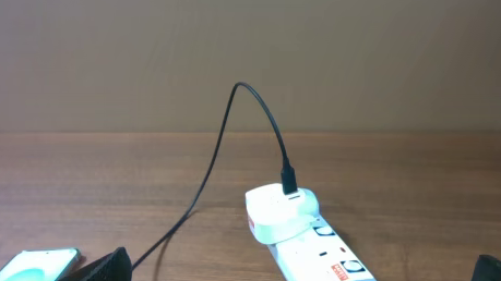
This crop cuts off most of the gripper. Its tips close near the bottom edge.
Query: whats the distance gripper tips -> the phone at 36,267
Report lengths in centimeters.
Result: 38 centimeters.
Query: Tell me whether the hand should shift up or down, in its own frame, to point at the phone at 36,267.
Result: Down.
